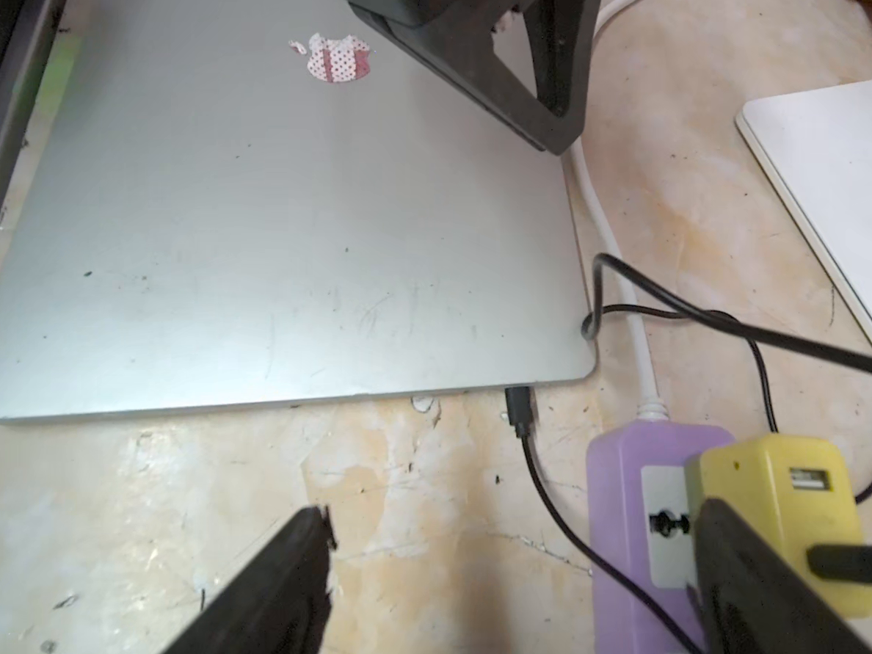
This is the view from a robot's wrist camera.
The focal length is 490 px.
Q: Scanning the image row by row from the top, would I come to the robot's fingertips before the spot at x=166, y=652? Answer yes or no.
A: yes
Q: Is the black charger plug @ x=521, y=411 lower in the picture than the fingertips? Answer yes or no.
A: no
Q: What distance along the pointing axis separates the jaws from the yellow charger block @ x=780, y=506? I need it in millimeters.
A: 28
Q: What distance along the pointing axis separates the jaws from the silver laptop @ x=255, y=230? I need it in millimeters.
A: 119
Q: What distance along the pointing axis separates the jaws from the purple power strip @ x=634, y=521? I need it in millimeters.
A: 49
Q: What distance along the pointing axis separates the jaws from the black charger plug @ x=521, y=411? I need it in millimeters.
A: 86
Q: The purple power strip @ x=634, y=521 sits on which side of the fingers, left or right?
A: right
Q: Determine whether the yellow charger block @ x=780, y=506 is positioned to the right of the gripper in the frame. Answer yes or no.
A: yes
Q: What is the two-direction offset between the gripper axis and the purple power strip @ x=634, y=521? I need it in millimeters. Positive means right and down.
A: [43, 55]
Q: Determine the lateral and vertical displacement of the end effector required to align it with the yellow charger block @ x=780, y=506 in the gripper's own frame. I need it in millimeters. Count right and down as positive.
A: [72, 22]
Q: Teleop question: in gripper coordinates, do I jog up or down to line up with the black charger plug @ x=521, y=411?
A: down
